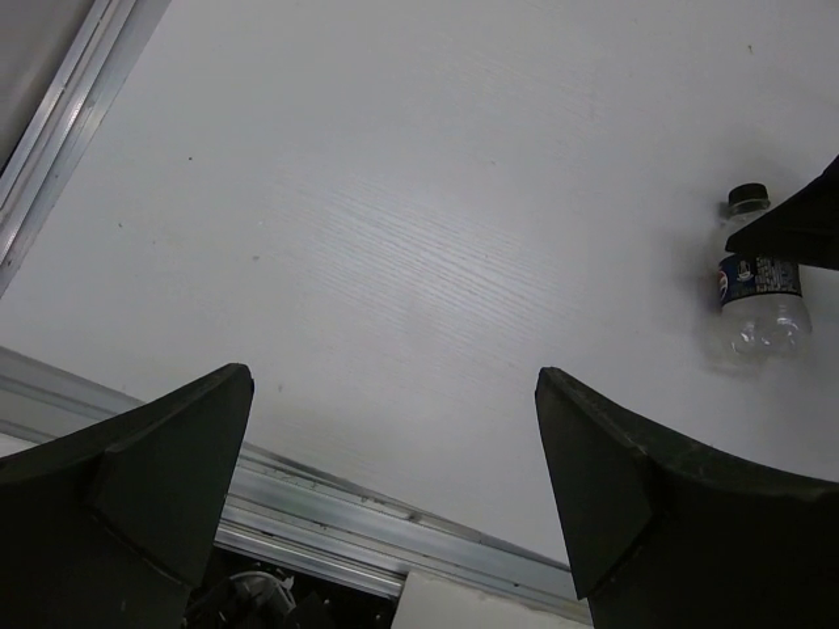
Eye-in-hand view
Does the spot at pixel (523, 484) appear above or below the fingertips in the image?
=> below
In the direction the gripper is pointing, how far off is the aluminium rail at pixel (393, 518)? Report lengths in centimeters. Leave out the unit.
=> 5.2
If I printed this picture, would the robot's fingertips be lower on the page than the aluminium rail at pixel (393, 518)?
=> no
